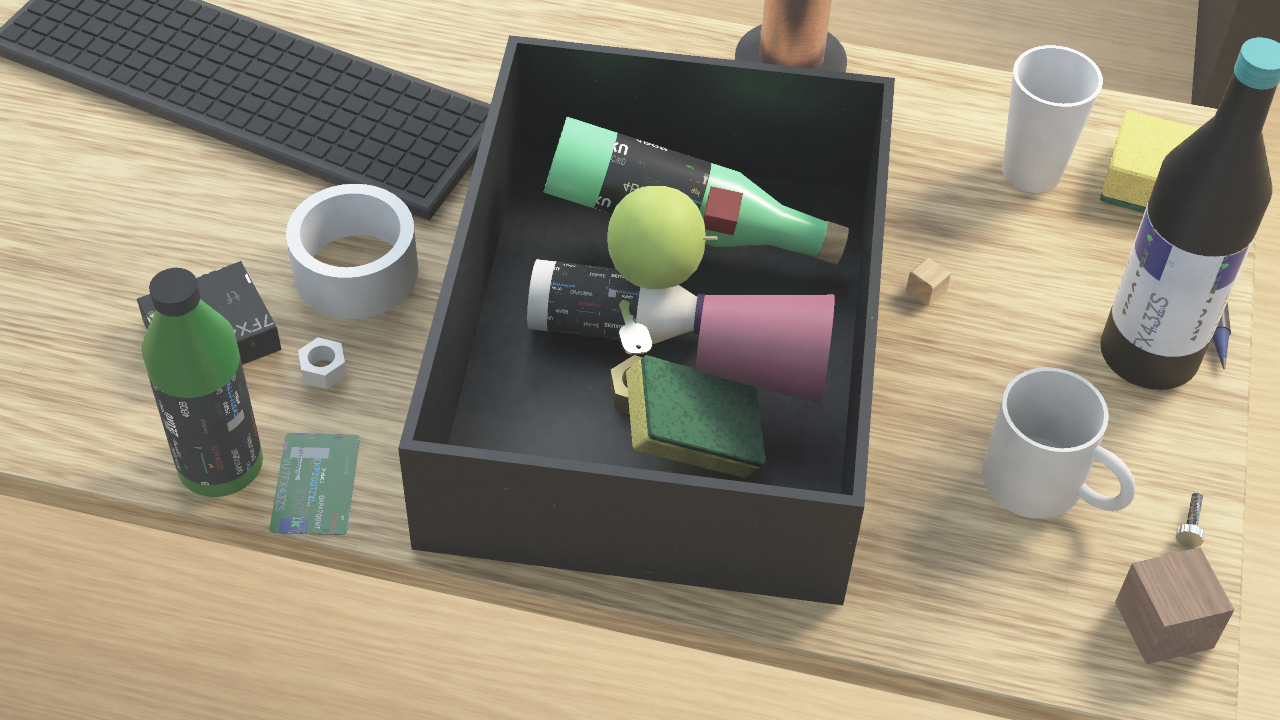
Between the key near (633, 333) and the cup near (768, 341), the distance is 0.12 m.
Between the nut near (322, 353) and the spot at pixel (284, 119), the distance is 0.24 m.
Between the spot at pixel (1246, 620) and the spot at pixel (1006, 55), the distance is 0.98 m.
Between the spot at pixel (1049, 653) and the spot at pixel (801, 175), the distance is 0.46 m.
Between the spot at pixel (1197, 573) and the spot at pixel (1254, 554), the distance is 1.05 m.
